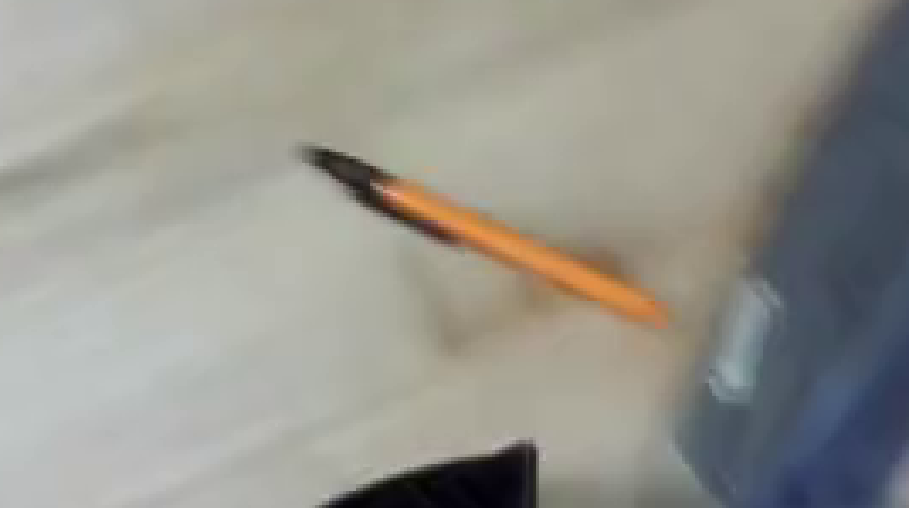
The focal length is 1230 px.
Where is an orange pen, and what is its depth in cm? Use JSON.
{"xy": [378, 187], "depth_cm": 44.9}
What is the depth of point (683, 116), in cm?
46.2
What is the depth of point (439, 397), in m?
0.445
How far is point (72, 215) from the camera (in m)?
0.457
